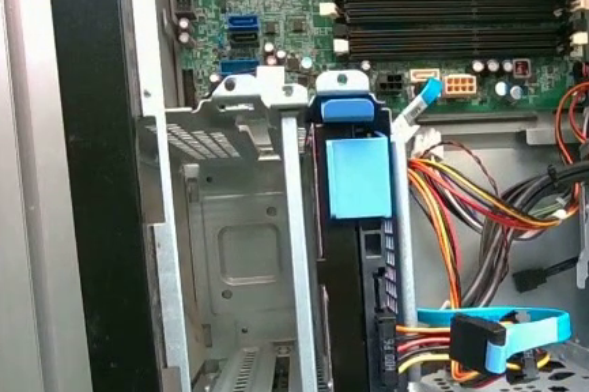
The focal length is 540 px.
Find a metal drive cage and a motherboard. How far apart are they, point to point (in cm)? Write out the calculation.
Metal drive cage: pixel (233, 263), depth ~ 32.6 cm
Motherboard: pixel (445, 18), depth ~ 31.1 cm
Offset in the image plane ~ 19.1 cm
Depth offset = 32.6 - 31.1 = 1.5 cm
Total distance = sqrt(offset in the image plane**2 + depth offset**2) = sqrt(19.1**2 + 1.5**2) = 19.2 cm
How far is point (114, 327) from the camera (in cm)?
15.5
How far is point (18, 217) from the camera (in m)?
0.31
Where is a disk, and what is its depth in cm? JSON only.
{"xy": [359, 302], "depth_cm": 18.5}
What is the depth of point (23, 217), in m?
0.32
